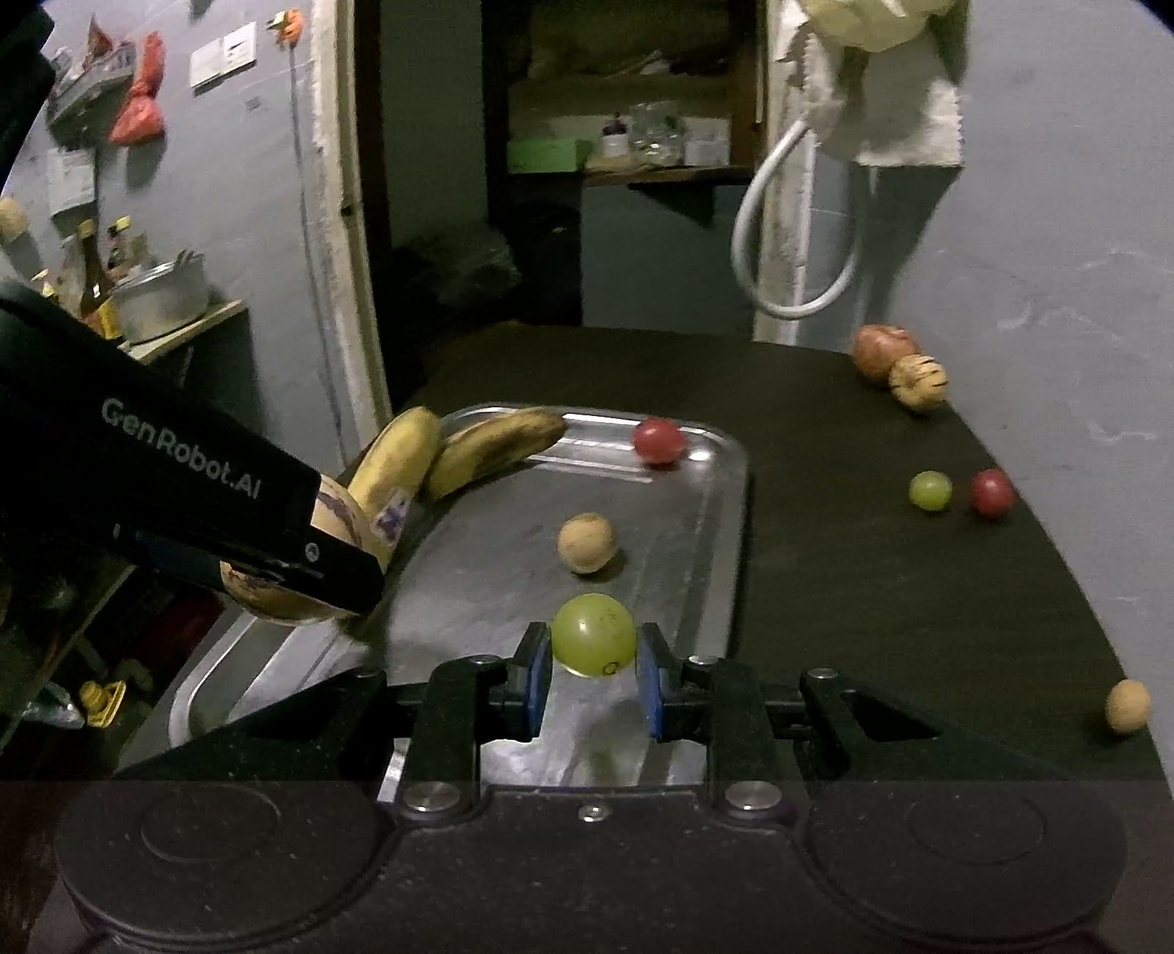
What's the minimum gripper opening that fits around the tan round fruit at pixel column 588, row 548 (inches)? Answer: Somewhere near 1.1 inches.
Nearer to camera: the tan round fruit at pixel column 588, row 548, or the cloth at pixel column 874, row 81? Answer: The tan round fruit.
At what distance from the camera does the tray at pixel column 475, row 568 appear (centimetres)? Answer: The depth is 26.8 centimetres.
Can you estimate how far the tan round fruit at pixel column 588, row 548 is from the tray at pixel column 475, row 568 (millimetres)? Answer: Somewhere around 61 millimetres.
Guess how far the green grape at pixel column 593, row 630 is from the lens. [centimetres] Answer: Maybe 14.5 centimetres.
